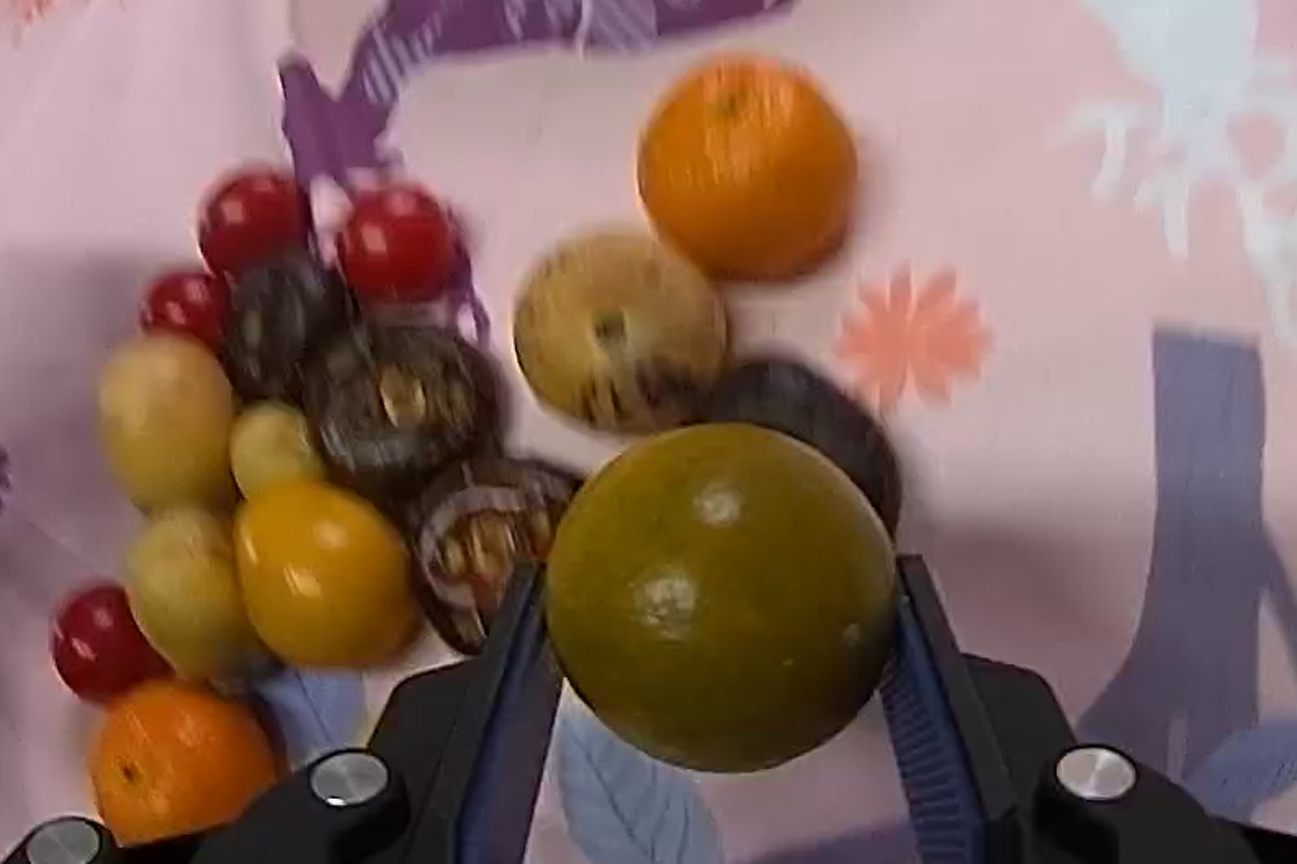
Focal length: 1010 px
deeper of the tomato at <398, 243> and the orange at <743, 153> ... the tomato
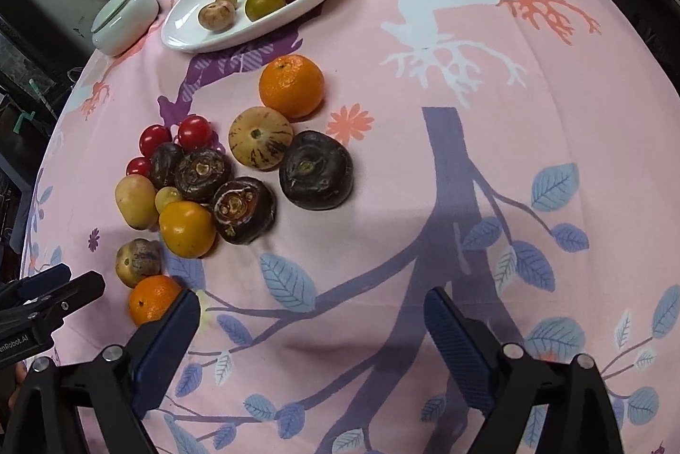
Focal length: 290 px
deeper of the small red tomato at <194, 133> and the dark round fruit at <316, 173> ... the small red tomato
